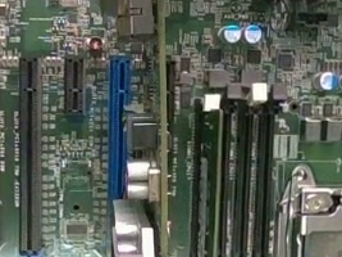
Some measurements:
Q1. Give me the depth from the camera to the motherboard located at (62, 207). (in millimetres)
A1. 234 millimetres

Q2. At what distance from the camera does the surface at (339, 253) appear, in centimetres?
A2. 25.3 centimetres

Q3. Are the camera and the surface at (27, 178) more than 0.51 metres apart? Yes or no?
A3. no

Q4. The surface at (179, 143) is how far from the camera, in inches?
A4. 9.4 inches

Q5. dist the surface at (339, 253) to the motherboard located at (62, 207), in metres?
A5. 0.136 metres

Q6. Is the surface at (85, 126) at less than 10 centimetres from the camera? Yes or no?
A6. no

